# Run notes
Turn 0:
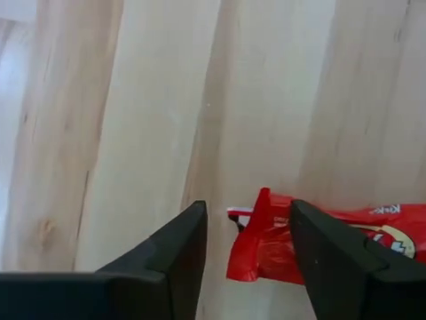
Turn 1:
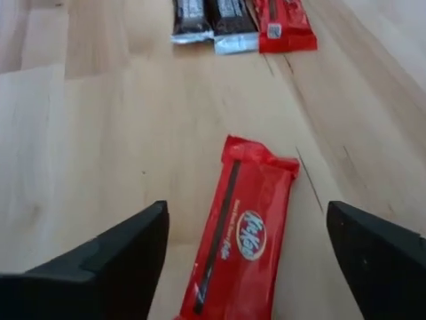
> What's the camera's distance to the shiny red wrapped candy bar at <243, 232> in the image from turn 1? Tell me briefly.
Roughly 11.3 cm.
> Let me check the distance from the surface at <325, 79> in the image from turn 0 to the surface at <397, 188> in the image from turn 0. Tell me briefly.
Roughly 5.0 cm in a straight line.
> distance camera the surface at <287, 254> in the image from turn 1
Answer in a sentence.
Its depth is about 11.8 cm.
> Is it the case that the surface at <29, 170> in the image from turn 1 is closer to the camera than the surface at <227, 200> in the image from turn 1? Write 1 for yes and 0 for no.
0
